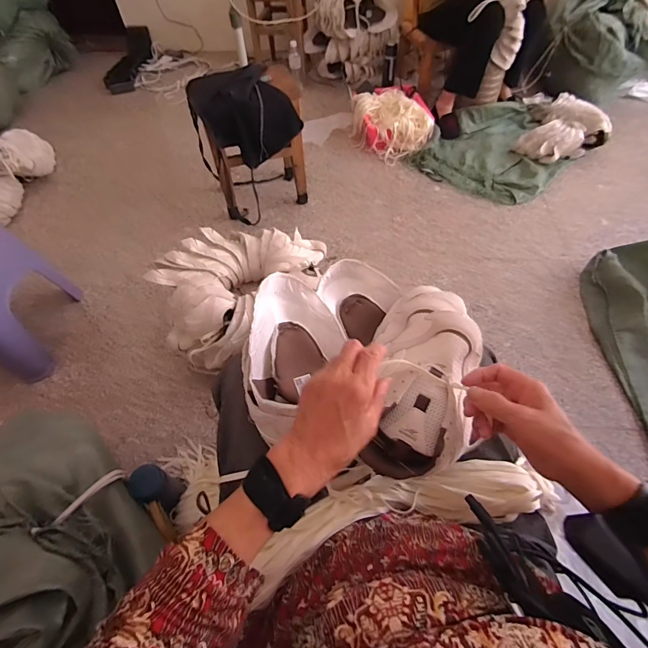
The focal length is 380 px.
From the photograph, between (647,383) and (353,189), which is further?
(353,189)

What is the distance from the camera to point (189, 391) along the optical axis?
3.457 ft

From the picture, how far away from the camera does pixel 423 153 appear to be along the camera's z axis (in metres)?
1.590

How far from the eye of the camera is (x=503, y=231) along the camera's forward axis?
1.380 m

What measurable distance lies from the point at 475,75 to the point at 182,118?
1348 mm

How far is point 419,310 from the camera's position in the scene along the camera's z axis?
0.503 metres

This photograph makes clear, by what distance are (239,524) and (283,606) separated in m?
0.144

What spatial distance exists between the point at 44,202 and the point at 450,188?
1.600 metres

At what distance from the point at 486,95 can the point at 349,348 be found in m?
1.795

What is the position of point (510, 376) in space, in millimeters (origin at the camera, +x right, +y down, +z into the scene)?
(201, 57, 407)

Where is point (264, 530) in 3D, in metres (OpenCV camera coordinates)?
(-0.048, 0.168, 0.307)

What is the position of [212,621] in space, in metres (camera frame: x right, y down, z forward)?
(-0.086, 0.228, 0.289)

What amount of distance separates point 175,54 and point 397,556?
8.818ft

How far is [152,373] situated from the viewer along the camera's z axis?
1081 mm

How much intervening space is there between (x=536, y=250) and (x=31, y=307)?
5.542 feet

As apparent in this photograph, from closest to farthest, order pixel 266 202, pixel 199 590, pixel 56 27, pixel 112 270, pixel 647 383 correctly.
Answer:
1. pixel 199 590
2. pixel 647 383
3. pixel 112 270
4. pixel 266 202
5. pixel 56 27

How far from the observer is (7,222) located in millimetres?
1390

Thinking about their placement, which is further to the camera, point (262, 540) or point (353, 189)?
point (353, 189)

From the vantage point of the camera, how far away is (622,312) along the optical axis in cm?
111.4

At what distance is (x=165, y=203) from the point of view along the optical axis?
149.4 centimetres

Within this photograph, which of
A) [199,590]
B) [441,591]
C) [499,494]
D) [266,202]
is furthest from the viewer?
[266,202]

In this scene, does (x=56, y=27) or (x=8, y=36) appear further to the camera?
(x=56, y=27)

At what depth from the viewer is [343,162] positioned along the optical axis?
161.7 cm
